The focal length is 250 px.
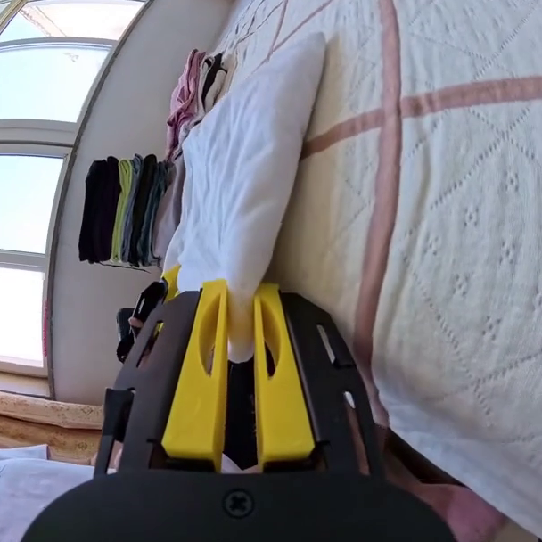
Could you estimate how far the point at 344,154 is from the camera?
123 mm

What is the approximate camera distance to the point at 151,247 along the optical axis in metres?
0.670

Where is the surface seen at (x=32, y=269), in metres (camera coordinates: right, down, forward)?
(-1.300, -0.075, 0.990)

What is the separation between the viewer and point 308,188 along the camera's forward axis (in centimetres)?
14.5

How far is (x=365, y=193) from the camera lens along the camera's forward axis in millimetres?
109

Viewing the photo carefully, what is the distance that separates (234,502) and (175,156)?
0.767m

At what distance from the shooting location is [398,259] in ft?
0.303

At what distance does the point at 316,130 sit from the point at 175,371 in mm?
151

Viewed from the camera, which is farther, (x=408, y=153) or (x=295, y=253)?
(x=295, y=253)

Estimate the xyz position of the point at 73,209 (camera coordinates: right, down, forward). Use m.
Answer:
(-0.952, -0.346, 0.987)

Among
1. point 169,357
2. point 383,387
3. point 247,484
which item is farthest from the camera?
point 383,387

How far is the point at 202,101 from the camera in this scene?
0.474 meters

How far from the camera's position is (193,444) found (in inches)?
2.02

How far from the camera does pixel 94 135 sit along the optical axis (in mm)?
973

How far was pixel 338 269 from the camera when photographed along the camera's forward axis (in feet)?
0.393

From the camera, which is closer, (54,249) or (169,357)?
(169,357)

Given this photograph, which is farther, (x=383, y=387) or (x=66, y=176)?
(x=66, y=176)

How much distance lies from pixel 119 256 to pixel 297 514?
0.835 m

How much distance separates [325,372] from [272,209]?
8.2cm

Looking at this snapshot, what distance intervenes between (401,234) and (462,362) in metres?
0.052

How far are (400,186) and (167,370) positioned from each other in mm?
111

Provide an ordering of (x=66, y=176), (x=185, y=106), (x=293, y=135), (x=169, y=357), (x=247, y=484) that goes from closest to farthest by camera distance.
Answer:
(x=247, y=484)
(x=169, y=357)
(x=293, y=135)
(x=185, y=106)
(x=66, y=176)

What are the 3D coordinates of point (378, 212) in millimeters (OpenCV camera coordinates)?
(46, -26, 103)
